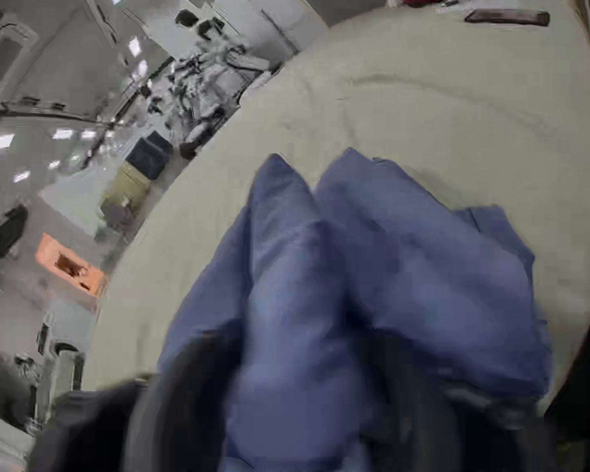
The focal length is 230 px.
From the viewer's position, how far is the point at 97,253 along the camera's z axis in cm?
520.3

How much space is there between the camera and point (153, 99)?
2.724 m

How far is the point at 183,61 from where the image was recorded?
5.437ft

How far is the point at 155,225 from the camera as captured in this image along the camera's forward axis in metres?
0.722

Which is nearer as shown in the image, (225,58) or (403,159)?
(403,159)

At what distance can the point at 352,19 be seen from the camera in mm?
712

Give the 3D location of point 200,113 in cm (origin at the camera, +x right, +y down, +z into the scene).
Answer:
(-199.1, -255.8, 421.2)

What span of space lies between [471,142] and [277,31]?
365.5 cm

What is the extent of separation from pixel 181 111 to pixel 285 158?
3880 millimetres

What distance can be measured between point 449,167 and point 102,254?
7.693 metres

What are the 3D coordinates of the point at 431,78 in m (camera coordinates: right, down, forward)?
(0.170, -0.191, 0.212)

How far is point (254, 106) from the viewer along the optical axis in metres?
0.728

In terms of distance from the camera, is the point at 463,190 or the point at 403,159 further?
the point at 403,159

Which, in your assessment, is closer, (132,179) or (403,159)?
(403,159)

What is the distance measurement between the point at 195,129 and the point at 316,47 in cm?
318.4

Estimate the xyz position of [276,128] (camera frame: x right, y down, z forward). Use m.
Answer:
(-0.036, -0.209, 0.423)

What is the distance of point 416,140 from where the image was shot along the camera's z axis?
18.5 cm

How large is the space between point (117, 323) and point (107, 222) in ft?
21.741

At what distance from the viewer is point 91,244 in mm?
5017

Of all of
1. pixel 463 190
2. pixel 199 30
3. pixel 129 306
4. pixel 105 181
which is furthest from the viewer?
pixel 105 181

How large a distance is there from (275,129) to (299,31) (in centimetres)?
304.1

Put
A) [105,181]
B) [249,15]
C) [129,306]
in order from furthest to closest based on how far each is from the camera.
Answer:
1. [105,181]
2. [249,15]
3. [129,306]

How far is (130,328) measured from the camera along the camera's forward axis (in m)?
0.393
